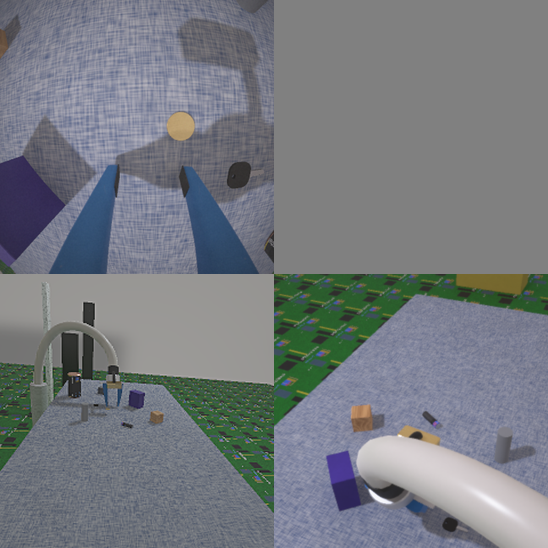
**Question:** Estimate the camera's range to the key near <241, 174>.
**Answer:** From the lens, the key near <241, 174> is about 10cm away.

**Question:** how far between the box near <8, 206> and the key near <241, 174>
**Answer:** Straight-line distance, the box near <8, 206> to the key near <241, 174>: 19cm.

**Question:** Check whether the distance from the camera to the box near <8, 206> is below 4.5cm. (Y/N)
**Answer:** N

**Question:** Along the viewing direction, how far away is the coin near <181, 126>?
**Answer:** From the viewpoint of this photo, the coin near <181, 126> is 10cm away.

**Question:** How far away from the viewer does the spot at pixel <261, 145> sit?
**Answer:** The z-distance from the camera to the spot at pixel <261, 145> is 10cm.

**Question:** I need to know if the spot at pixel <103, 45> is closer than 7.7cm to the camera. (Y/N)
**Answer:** N

